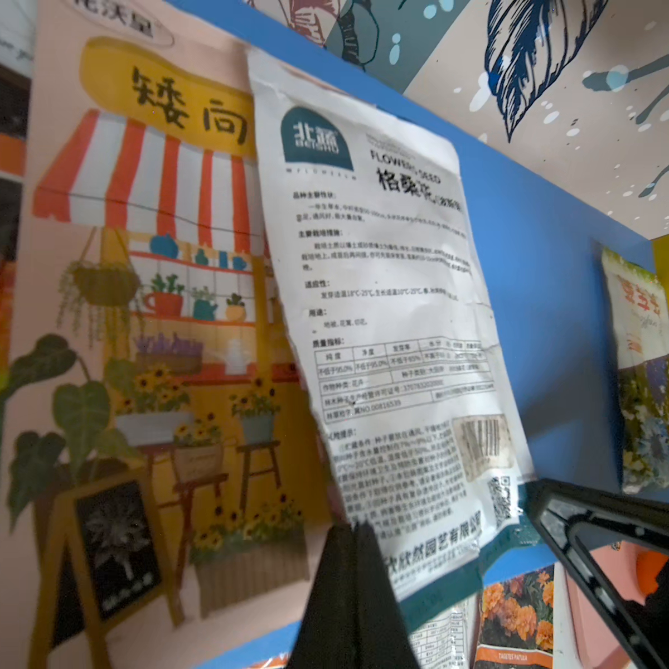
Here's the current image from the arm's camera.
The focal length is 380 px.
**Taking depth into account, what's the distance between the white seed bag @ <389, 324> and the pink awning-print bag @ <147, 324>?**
Around 0.075 m.

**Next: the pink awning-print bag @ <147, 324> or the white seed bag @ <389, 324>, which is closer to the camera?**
Looks like the pink awning-print bag.

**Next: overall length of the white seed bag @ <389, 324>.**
Probably 0.165 m.

